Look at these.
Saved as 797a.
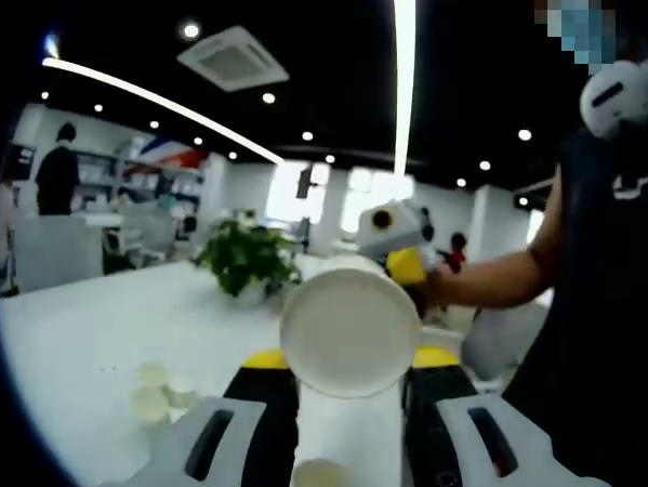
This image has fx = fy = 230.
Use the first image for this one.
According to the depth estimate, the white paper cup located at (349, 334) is eight centimetres from the camera.
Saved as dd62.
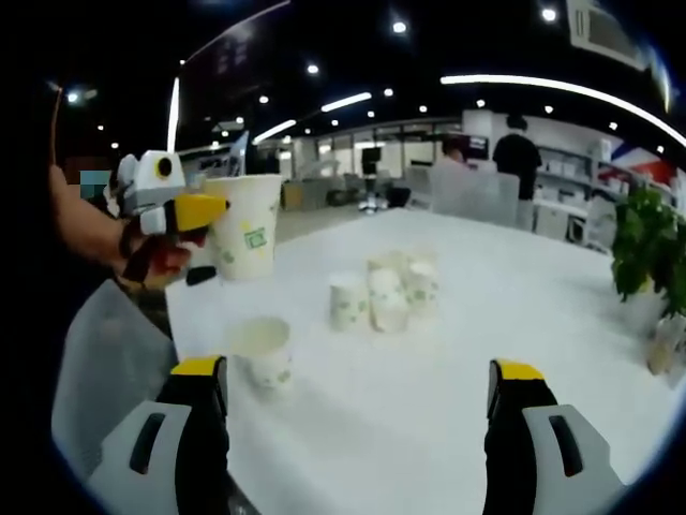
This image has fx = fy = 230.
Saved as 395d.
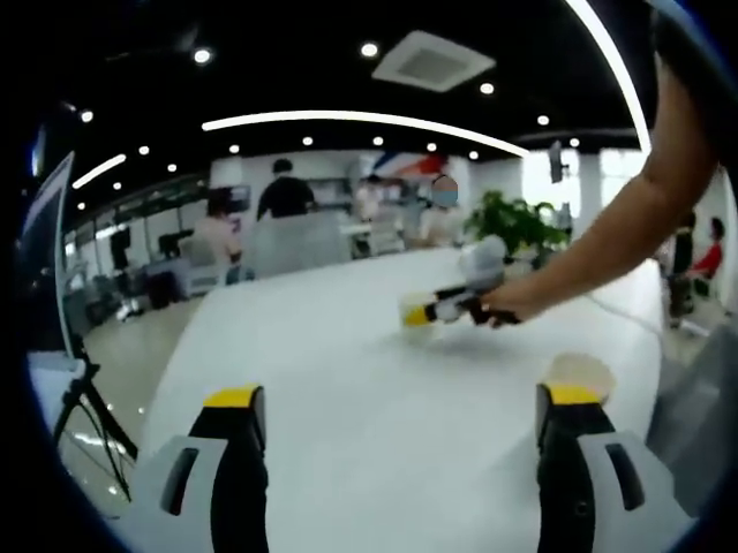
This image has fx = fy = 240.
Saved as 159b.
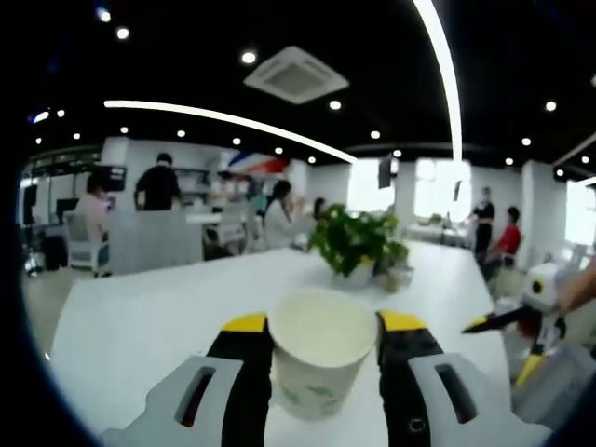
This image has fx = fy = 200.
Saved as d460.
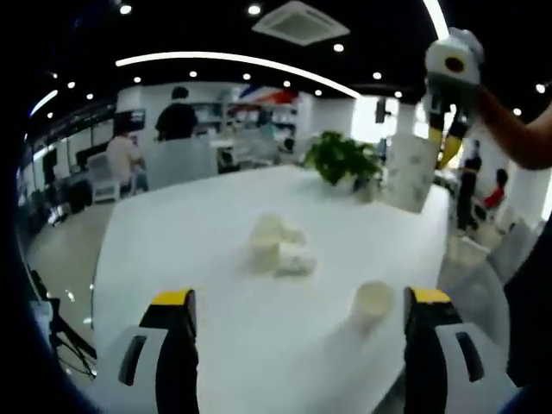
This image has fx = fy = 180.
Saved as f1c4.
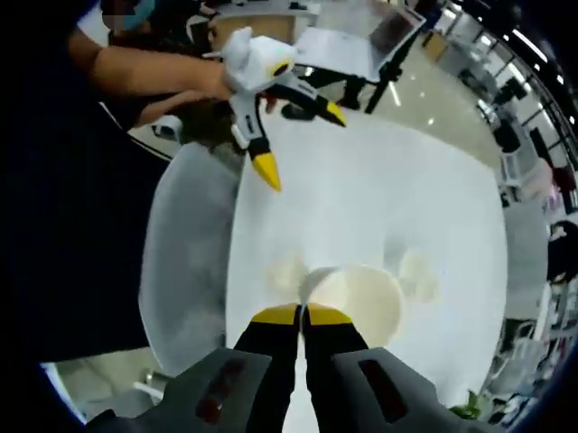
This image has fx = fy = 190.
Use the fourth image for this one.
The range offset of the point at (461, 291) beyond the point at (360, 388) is thirty-nine centimetres.
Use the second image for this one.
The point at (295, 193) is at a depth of five hundred fifteen centimetres.
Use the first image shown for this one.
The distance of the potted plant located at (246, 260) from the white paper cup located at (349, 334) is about sixty-seven centimetres.
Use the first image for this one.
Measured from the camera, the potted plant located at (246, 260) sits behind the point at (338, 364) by sixty-two centimetres.
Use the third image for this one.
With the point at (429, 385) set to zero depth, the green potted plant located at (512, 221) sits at thirty-six centimetres.
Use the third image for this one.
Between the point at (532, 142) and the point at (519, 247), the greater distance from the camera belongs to the point at (532, 142).
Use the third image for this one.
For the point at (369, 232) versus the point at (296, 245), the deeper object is the point at (369, 232).
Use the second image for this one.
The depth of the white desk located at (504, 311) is thirty-five centimetres.
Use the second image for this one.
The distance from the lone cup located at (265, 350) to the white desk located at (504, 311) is forty centimetres.
